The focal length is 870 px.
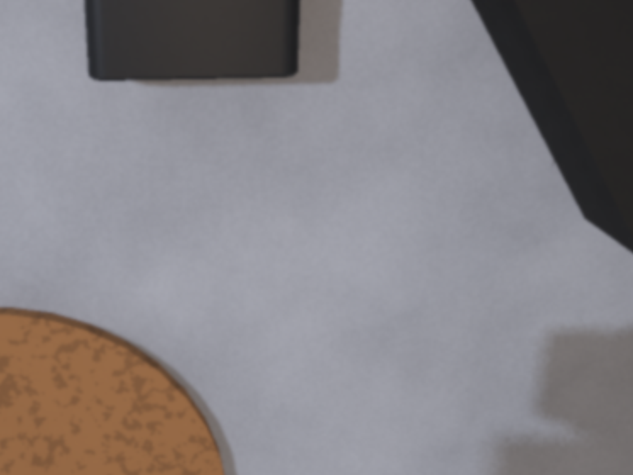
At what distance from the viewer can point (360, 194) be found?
18.7 centimetres

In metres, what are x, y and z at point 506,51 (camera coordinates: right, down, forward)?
(0.036, -0.036, 0.175)

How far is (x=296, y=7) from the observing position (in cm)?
15.9

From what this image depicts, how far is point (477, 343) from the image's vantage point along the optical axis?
0.670 ft

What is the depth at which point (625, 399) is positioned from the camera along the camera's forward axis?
0.708 feet

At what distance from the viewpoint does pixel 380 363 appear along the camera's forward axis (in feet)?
0.66

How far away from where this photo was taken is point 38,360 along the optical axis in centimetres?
18.4

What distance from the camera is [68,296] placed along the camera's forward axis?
184 mm

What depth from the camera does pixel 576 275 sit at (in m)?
0.20

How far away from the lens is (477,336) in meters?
0.20
